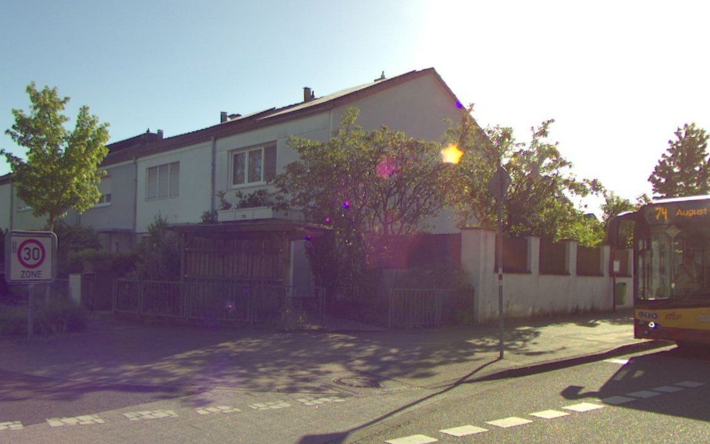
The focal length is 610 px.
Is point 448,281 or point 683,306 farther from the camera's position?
point 448,281

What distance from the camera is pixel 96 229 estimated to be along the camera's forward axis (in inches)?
1068

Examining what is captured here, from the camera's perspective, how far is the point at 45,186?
12.4 m

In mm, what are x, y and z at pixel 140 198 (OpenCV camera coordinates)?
(-9544, -1041, 26459)

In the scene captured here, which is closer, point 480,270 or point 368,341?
point 368,341

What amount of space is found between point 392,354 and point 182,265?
594 cm

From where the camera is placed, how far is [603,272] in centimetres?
2110

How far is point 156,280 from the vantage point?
13.7 meters

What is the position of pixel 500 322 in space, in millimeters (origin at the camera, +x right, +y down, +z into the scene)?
(3472, 2364, 15430)

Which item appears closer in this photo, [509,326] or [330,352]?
[330,352]

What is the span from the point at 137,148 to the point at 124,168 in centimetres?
502

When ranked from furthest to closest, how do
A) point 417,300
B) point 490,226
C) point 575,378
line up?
point 490,226 → point 417,300 → point 575,378

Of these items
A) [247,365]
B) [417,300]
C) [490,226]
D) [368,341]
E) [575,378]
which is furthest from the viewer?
[490,226]

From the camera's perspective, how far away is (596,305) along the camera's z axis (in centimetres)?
2075

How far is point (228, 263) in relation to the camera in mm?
13632

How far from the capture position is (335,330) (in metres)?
12.9

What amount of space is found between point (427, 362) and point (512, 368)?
1.24 m

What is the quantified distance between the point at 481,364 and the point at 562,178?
32.6 feet

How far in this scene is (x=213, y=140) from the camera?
896 inches

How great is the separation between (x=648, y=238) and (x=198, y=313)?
30.8ft

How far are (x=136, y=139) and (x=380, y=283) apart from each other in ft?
70.6

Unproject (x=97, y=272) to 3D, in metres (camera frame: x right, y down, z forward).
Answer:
(-6.87, 1.26, 15.50)

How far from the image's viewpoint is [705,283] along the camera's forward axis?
1379 centimetres
